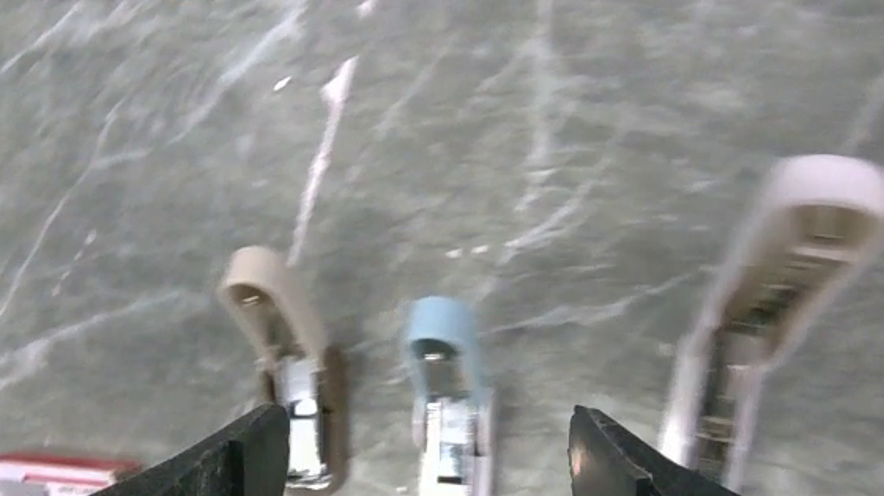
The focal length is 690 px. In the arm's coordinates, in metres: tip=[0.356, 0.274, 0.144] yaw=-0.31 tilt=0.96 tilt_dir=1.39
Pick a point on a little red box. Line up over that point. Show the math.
Little red box: pixel (35, 482)
Where the gripper would land: (495, 407)
Error right in the image ≈ -0.206 m
Error up in the image ≈ -0.035 m
Image right, in the arm's axes = (cos(yaw), sin(yaw)) = (cos(-0.31), sin(-0.31)) = (0.952, -0.305)
Image up, in the arm's axes = (-sin(yaw), cos(yaw)) = (0.305, 0.952)
Move = error right × image right + error up × image up = -0.206 × (0.952, -0.305) + (-0.035) × (0.305, 0.952) = (-0.207, 0.030) m
Goal = tip + move = (0.356, 0.274) + (-0.207, 0.030) = (0.149, 0.304) m
Distance to move = √((-0.207)² + 0.030²) = 0.209 m
Lined up already (within 0.02 m)? 0.209 ≥ 0.02, so no
